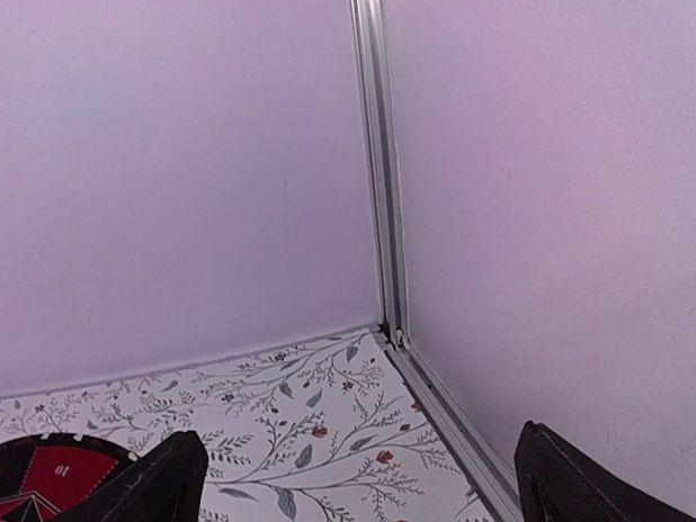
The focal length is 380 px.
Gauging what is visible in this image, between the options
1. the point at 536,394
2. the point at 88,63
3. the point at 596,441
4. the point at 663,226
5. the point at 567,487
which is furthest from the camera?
the point at 88,63

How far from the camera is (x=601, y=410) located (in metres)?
0.199

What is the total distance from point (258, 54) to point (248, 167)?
13.5cm

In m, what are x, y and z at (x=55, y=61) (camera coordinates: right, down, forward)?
(-0.345, -0.233, 0.318)

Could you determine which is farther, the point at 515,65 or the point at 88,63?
the point at 88,63

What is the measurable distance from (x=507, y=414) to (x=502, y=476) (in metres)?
0.058

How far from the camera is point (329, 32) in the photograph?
402 mm

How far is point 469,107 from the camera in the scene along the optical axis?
286 mm

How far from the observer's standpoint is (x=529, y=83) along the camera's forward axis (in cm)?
21.1

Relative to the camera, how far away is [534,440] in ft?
0.274

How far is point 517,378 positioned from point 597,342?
0.105 meters

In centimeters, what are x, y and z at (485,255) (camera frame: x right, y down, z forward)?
(11.7, -0.4, 31.2)

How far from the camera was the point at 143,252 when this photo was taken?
1.425ft

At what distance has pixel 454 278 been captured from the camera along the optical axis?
38.0 cm

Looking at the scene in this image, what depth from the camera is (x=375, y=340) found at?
20.34 inches

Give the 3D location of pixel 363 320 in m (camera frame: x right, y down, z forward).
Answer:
(0.022, 0.086, 0.555)

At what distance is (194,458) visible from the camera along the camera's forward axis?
0.303 feet

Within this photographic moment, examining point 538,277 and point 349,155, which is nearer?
point 538,277

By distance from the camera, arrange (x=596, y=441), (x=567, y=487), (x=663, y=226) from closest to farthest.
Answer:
(x=567, y=487)
(x=663, y=226)
(x=596, y=441)

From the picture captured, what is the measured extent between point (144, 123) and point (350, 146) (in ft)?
0.828

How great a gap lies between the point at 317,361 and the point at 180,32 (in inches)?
17.01

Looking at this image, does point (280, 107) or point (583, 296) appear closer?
point (583, 296)

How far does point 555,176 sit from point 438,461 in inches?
10.23
